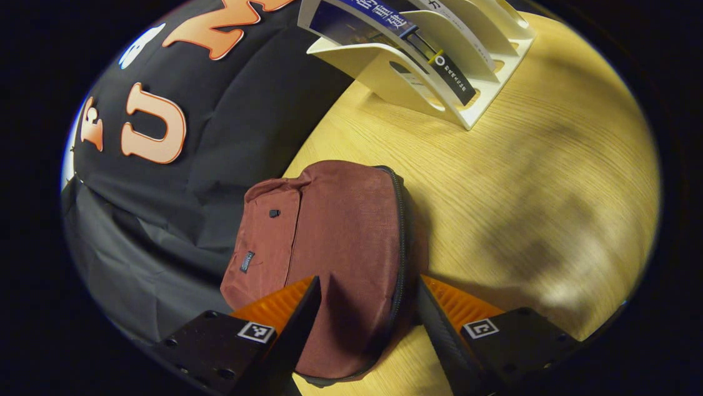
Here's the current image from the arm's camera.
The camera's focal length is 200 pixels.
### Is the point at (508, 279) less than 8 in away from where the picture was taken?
yes

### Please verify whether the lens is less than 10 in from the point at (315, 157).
no

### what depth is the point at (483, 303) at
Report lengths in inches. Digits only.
3.1

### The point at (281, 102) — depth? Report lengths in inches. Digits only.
20.1

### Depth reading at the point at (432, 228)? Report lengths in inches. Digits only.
7.5

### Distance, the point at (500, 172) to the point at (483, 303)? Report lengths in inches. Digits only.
5.5

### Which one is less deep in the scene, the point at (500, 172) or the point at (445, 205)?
point at (500, 172)

